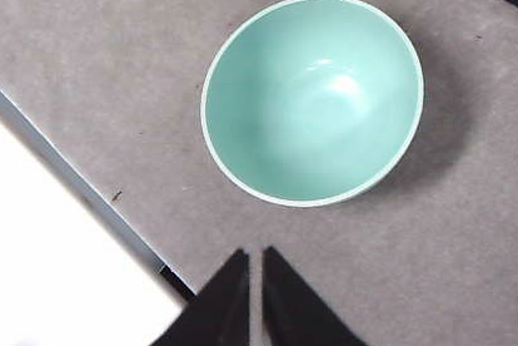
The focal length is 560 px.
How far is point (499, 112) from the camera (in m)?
0.32
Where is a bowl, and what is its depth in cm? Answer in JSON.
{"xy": [314, 98], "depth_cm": 35.6}
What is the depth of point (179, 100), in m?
0.39
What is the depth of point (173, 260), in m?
0.35
